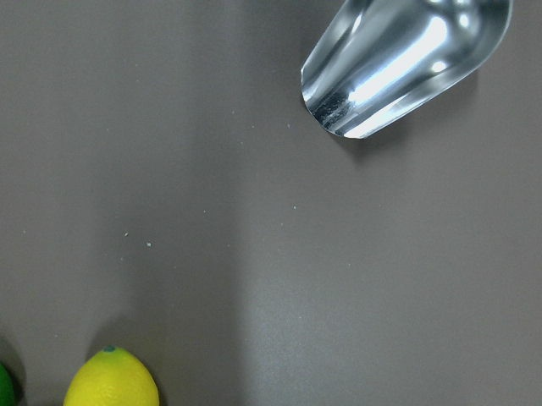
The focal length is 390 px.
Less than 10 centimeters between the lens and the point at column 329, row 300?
no
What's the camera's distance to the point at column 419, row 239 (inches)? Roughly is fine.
12 inches
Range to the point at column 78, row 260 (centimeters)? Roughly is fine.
32 centimeters
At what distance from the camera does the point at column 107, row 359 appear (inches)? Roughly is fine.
11 inches
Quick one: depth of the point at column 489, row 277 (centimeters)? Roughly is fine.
31 centimeters
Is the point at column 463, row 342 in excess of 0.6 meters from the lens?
no
